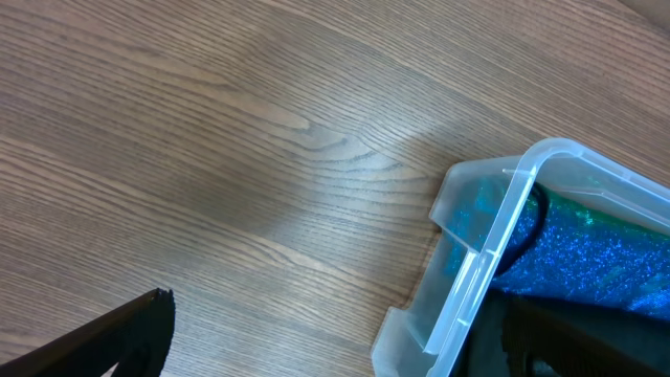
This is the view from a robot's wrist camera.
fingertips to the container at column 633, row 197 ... 27 centimeters
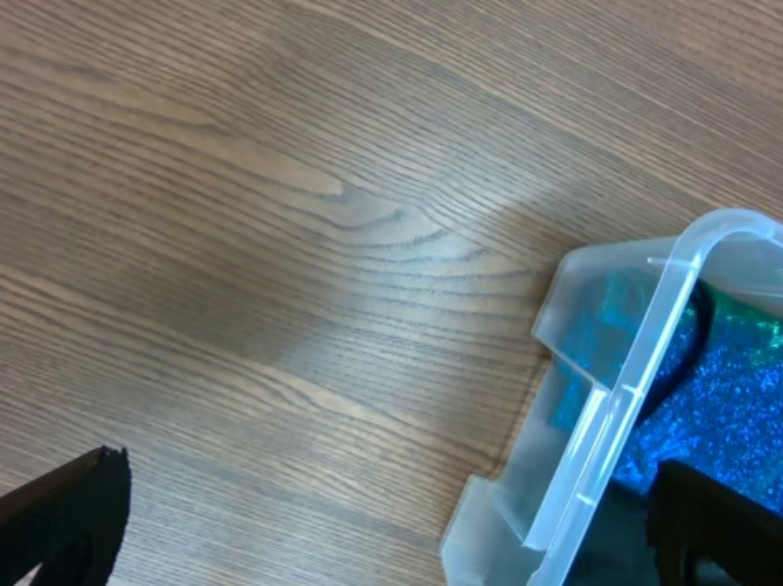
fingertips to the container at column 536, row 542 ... 17 centimeters
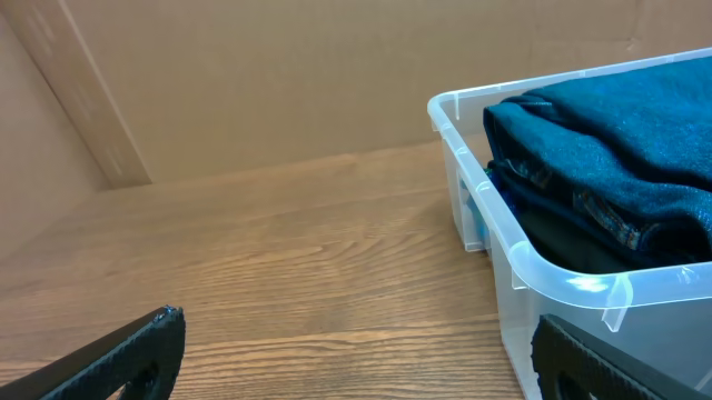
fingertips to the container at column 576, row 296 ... 9 centimeters
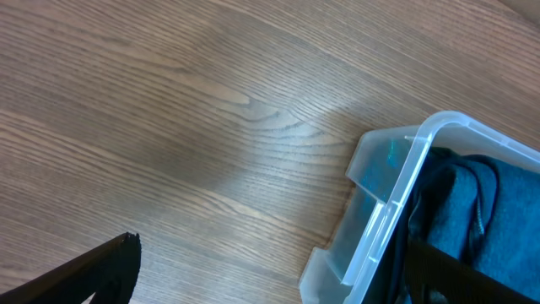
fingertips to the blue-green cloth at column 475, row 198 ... 23 centimeters
